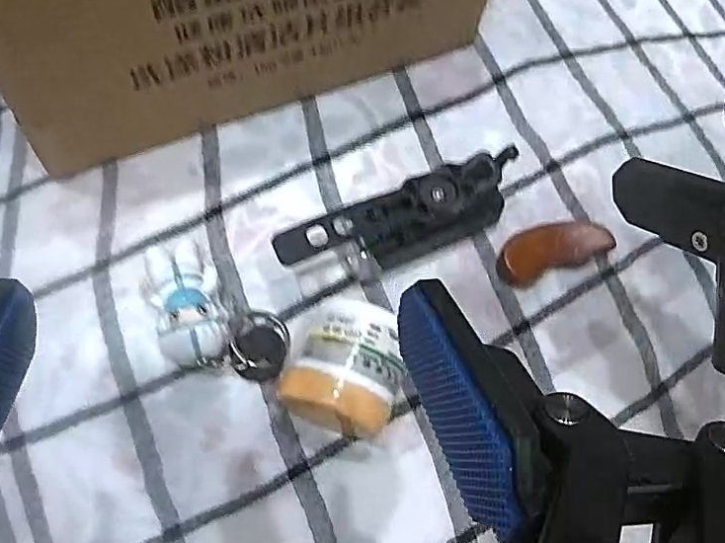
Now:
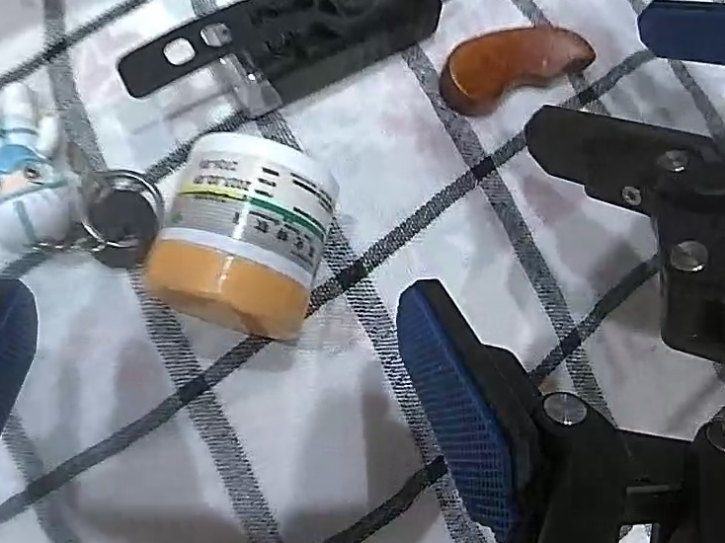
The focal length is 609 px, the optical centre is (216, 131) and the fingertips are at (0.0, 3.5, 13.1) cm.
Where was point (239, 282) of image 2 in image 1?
[346, 397]
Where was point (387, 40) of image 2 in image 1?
[462, 230]
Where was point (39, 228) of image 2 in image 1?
[204, 350]
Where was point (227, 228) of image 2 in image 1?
[342, 362]
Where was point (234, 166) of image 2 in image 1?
[352, 321]
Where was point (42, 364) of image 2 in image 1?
[184, 444]
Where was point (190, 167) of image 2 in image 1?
[317, 317]
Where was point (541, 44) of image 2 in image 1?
[576, 236]
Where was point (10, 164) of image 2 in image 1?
[186, 301]
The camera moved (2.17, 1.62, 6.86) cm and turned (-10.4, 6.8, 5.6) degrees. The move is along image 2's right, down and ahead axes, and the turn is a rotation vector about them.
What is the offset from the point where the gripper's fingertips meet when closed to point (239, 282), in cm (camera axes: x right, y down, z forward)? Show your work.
Same point in image 1: (346, 397)
Lens distortion: too large to triangulate
Estimated depth ≈ 12.5 cm
Right of the camera = (x − centre x) × depth ÷ focal length = (239 − 216) × 12.5 ÷ 609 = 0.5 cm
Down from the camera = (y − centre y) × depth ÷ focal length = (282 − 131) × 12.5 ÷ 609 = 3.1 cm
Offset = (right, down, depth) − fingertips = (0.5, 3.1, 12.5) − (0.0, 3.5, 13.1) = (0.5, -0.4, -0.6) cm
Is that point where the fingertips would close? yes
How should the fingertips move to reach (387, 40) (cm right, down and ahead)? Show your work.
Same point in image 1: (462, 230)
Lens distortion: too large to triangulate
Estimated depth ≈ 17.8 cm
Right of the camera ≈ 5.2 cm
Down from the camera ≈ -2.7 cm
Offset = (right, down, depth) − fingertips = (5.2, -2.7, 17.8) − (0.0, 3.5, 13.1) = (5.2, -6.2, 4.7) cm
Is that point where the fingertips would close? no
